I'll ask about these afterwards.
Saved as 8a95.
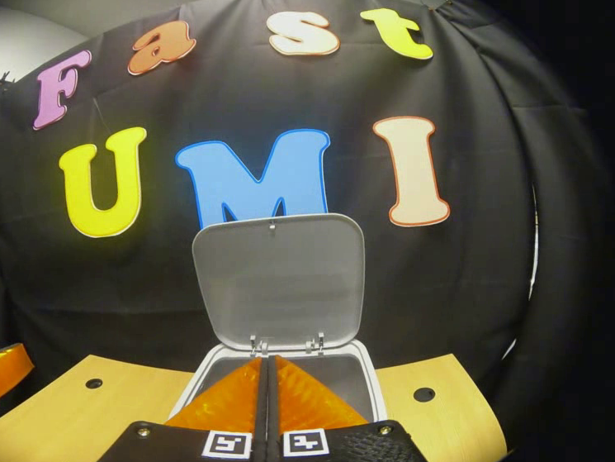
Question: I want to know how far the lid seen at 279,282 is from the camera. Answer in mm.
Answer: Estimated at 289 millimeters.

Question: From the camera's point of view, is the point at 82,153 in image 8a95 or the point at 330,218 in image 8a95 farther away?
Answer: The point at 82,153 in image 8a95, I'd say.

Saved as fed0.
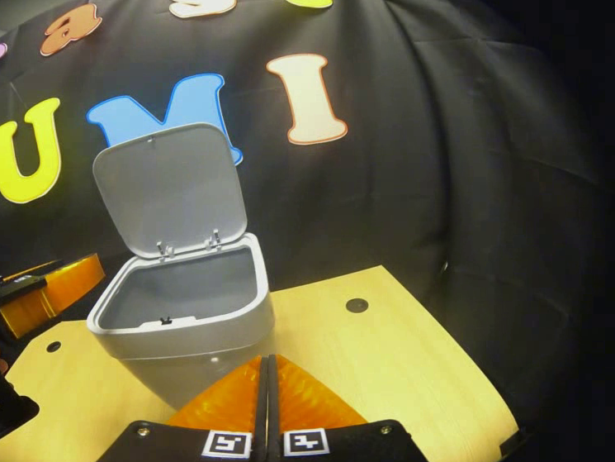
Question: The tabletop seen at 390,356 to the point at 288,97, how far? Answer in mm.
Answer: About 686 millimeters apart.

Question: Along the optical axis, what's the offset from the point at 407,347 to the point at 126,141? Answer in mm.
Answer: About -189 millimeters.

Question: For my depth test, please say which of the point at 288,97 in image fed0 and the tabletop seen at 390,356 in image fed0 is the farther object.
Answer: The point at 288,97 in image fed0 is more distant.

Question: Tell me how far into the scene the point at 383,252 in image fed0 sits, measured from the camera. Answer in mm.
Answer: I'd say 801 millimeters.

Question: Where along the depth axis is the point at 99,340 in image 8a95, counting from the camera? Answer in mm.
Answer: That's 547 millimeters.

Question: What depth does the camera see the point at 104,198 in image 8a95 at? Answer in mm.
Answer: The camera is 505 millimeters from the point at 104,198 in image 8a95.

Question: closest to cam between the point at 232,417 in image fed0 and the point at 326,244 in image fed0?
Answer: The nearer one is the point at 232,417 in image fed0.

